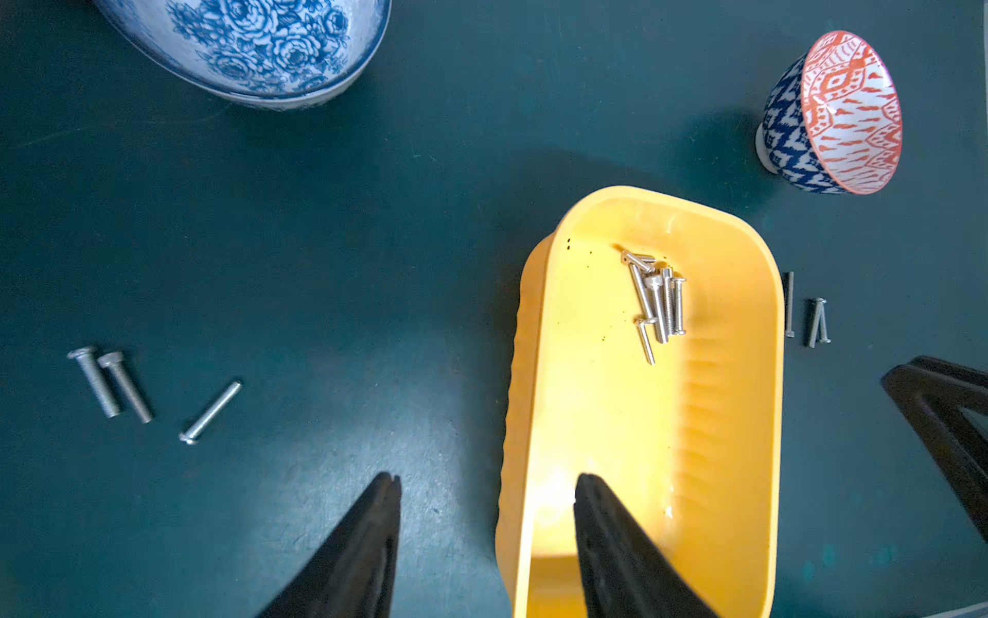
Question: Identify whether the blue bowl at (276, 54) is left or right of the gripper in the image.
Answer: left

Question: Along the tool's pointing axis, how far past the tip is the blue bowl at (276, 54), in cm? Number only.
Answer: 15.5

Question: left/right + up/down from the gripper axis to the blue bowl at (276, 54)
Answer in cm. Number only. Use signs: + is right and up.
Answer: (-11.2, 11.4)

